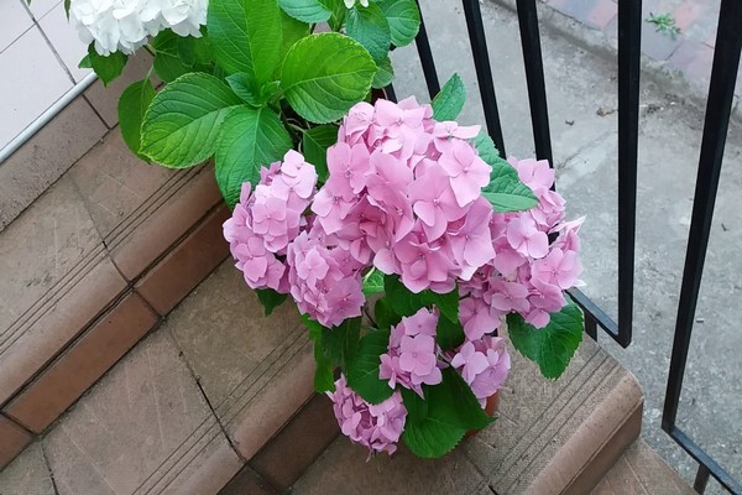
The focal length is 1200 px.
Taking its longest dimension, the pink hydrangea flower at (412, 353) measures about 0.10 meters.
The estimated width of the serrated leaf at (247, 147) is 0.07 meters.
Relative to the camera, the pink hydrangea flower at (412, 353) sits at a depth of 1.47 meters.
